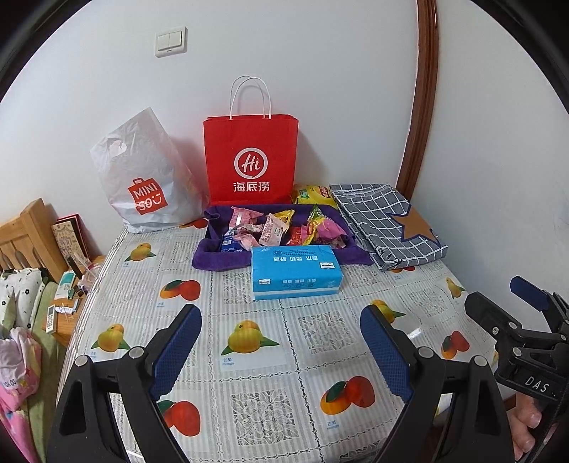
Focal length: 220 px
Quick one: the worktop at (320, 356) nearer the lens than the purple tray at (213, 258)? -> Yes
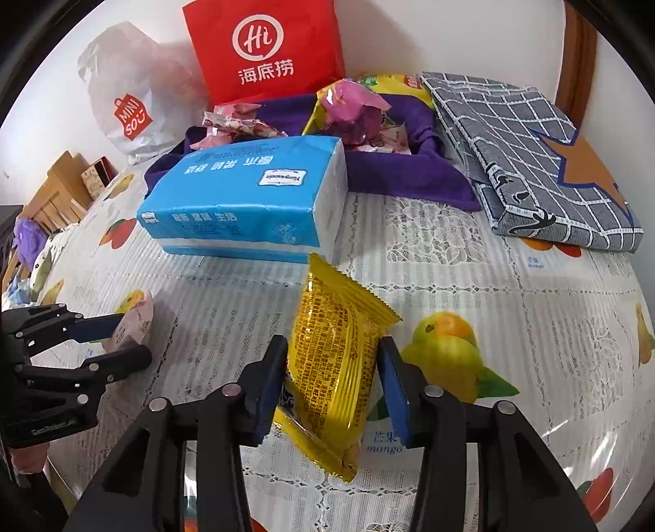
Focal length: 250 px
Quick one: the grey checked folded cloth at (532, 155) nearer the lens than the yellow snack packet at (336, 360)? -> No
